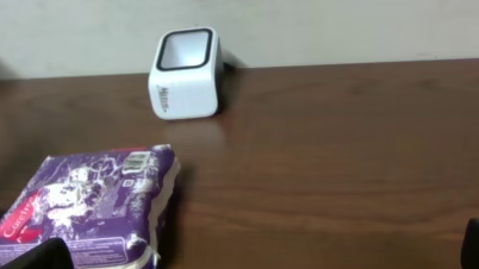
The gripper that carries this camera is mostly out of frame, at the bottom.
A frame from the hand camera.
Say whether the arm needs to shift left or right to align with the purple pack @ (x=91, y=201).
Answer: Left.
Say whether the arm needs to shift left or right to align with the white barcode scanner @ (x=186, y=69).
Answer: Left.
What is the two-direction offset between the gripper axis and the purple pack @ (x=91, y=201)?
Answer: 12.9 centimetres to the left, then 10.9 centimetres down.
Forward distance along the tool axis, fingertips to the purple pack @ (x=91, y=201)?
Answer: 17.3 centimetres.
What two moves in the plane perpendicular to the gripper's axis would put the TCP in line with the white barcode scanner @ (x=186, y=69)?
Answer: 9.2 centimetres to the left, then 7.3 centimetres down.
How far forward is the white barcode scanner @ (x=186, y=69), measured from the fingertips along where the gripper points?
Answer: 40.5 centimetres.
